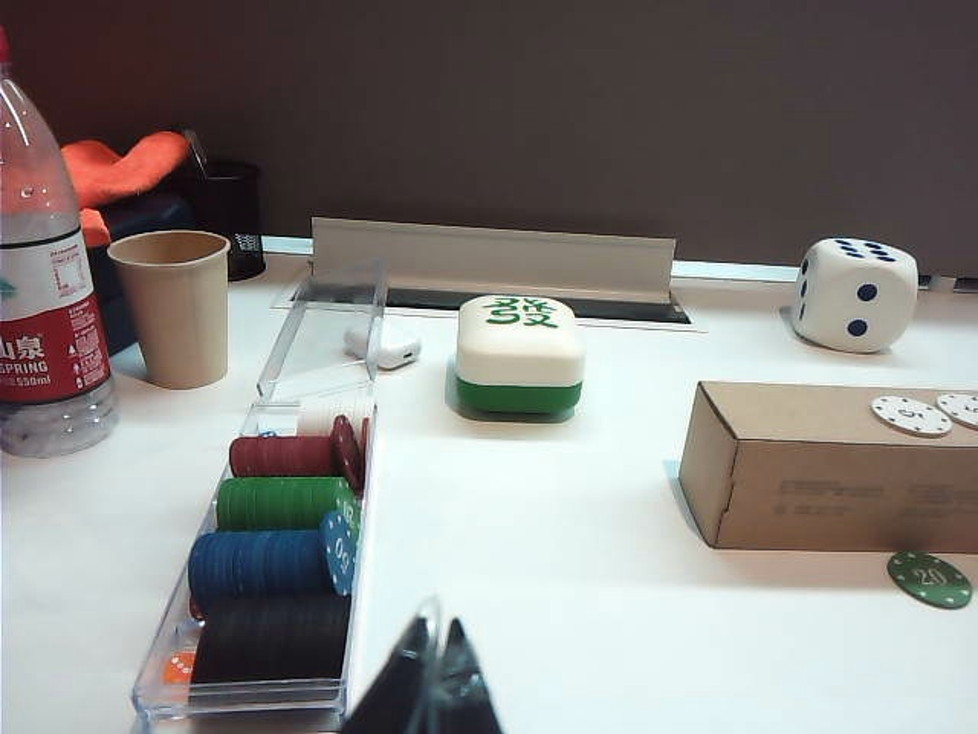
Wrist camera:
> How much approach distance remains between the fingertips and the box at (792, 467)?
~22 cm.
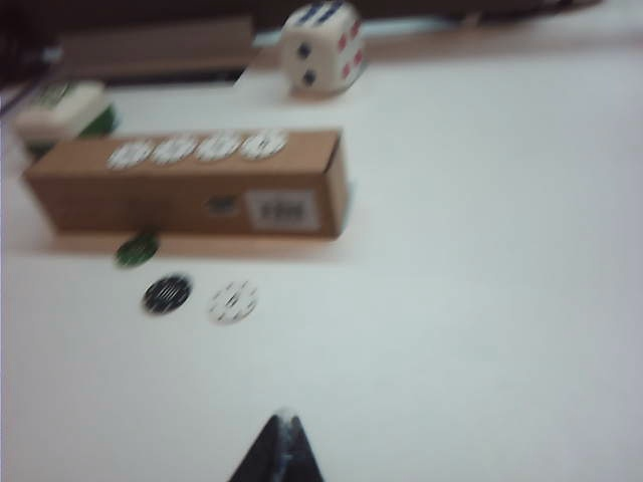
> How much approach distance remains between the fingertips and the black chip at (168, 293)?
~23 cm.
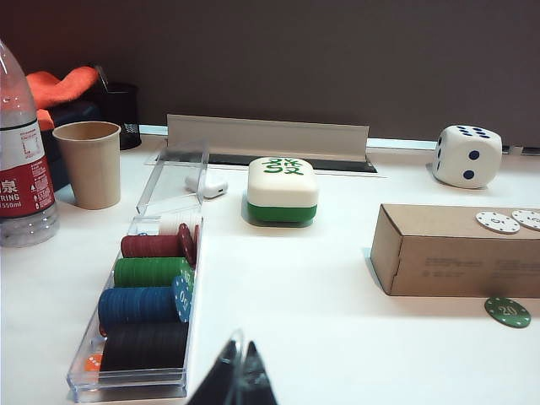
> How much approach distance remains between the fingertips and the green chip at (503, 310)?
~20 cm.
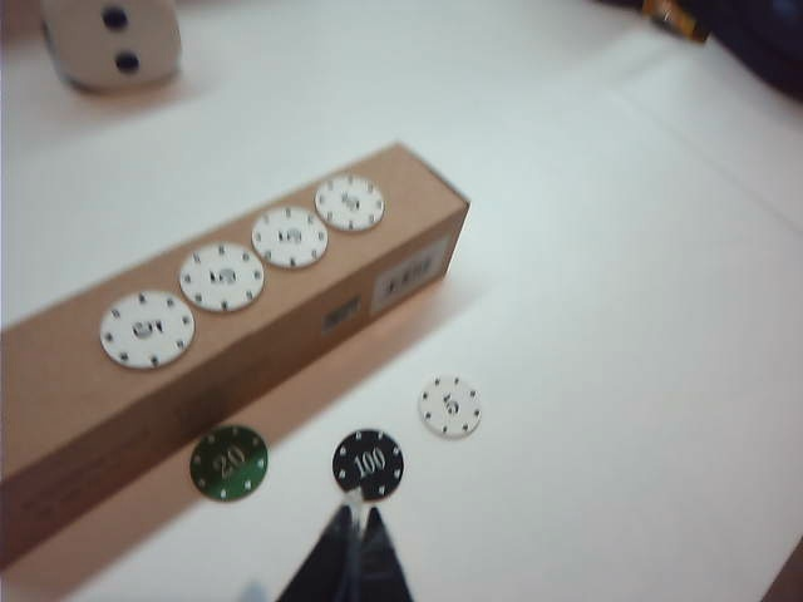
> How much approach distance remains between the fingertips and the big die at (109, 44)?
~36 cm.
